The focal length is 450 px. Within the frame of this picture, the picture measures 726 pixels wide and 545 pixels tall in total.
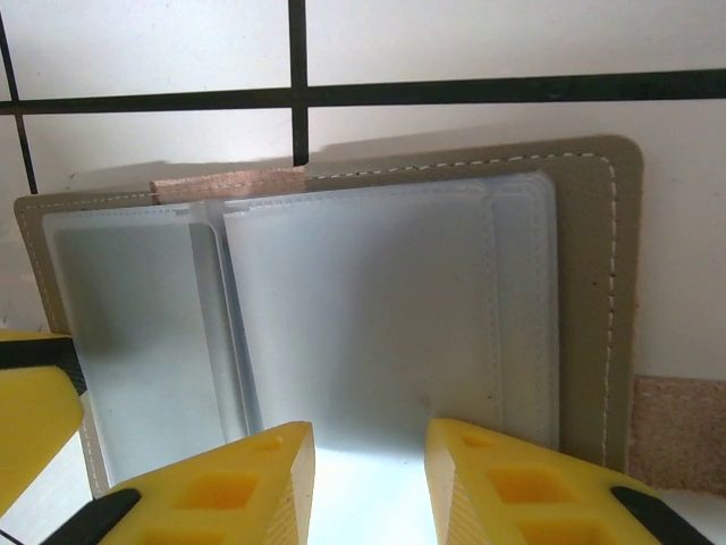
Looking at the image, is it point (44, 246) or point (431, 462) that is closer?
point (431, 462)

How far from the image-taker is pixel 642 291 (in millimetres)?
72

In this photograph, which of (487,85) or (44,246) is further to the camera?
(44,246)

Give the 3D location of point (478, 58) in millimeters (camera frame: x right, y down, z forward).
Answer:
(19, -36, 74)

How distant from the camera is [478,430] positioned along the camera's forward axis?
8.1 centimetres

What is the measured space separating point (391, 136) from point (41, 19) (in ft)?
0.342

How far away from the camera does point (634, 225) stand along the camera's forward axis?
0.224 feet

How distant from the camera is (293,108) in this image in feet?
0.301

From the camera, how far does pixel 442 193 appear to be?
7.6 cm

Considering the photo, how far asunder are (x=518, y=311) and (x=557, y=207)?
1.8cm

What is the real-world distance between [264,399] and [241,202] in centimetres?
4.5

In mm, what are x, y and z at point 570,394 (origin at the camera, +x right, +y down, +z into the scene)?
(36, 20, 77)

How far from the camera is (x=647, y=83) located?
0.214 ft

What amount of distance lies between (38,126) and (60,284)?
4.6cm

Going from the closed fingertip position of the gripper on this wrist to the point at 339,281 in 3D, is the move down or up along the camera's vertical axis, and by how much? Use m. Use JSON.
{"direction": "up", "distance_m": 0.034}

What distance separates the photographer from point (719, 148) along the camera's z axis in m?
0.064

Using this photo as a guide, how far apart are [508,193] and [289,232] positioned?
4.1 cm

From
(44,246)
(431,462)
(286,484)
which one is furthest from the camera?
(44,246)

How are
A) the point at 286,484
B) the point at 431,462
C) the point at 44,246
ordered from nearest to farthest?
the point at 286,484 → the point at 431,462 → the point at 44,246

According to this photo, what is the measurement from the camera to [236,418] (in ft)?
0.367

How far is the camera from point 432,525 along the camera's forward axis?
97mm

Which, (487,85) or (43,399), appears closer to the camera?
(487,85)

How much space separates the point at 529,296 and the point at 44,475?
0.713 feet

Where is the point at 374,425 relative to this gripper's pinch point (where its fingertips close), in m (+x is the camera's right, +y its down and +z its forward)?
(0.001, -0.003, 0.001)

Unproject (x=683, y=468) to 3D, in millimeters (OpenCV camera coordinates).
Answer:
(54, 32, 75)

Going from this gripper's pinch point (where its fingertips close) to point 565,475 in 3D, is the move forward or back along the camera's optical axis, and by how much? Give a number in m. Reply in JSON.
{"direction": "back", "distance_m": 0.027}

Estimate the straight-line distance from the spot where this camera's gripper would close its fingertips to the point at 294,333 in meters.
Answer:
0.028
